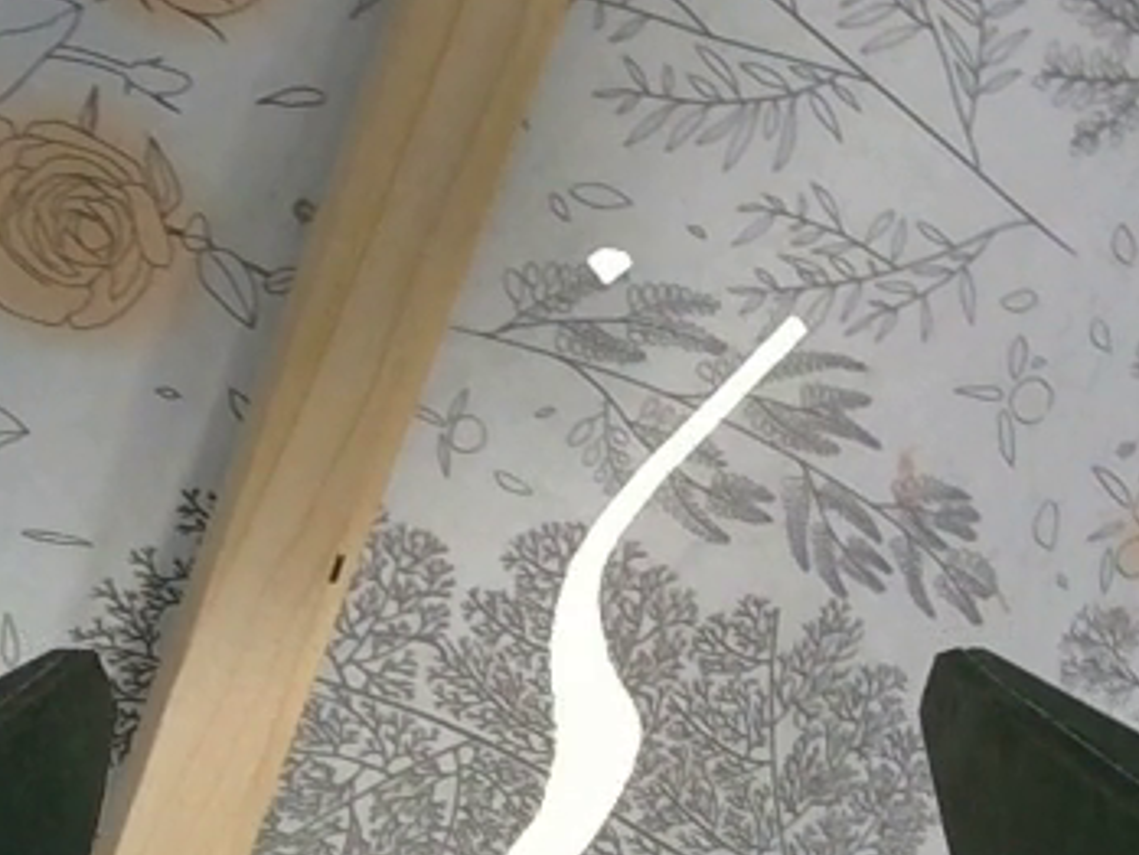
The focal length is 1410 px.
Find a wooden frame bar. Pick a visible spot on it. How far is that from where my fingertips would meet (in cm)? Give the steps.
Where the fingertips would meet: pixel (524, 665), depth ≈ 14.9 cm
Wooden frame bar: pixel (246, 602), depth ≈ 19.7 cm
Ahead = object depth - fingertip depth = 19.7 - 14.9 = 4.8 cm
Right of the fingertips ≈ -4.0 cm
Down from the fingertips ≈ -0.3 cm
Straight-line distance = √(ahead² + right² + down²) = √(4.8² + (-4.0)² + (-0.3)²) = 6.3 cm
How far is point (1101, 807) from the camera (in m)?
0.10
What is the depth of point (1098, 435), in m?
0.24
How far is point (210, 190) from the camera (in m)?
0.19
